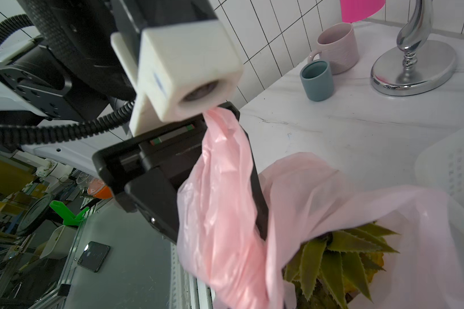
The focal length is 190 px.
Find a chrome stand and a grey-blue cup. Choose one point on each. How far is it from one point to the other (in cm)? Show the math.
Chrome stand: pixel (410, 70), depth ≈ 40.9 cm
Grey-blue cup: pixel (321, 92), depth ≈ 49.4 cm
Gap across the image ≈ 16.3 cm
Depth gap = 49.4 − 40.9 = 8.5 cm
Straight-line distance = √(gap across the image² + depth gap²) = √(16.3² + 8.5²) = 18.4 cm
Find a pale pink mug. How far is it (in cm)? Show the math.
Location: (336, 42)
Edge pixels: (318, 37), (358, 58)
Apparent size = √((358 − 318)² + (58 − 37)²) = 45 px
Physical size ≈ 12.2 cm
Distance = focal length × physical size / apparent size = 190 × 12.2 / 45 = 51.5 cm
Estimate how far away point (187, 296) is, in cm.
39.0
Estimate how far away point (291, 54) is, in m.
0.70
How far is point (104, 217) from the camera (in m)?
0.72
